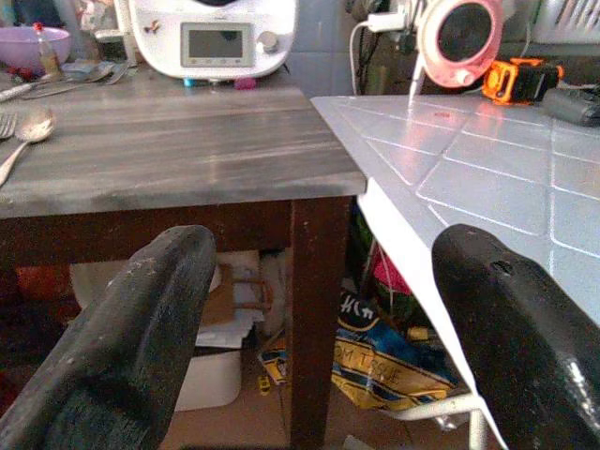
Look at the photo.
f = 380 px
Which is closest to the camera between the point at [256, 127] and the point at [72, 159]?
The point at [72, 159]
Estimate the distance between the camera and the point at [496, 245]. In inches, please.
~3.3 in
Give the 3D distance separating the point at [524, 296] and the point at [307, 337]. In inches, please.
~17.1 in
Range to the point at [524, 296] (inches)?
~2.6 in
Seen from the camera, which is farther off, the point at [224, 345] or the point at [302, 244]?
The point at [224, 345]
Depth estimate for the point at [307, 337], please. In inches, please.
~18.9 in
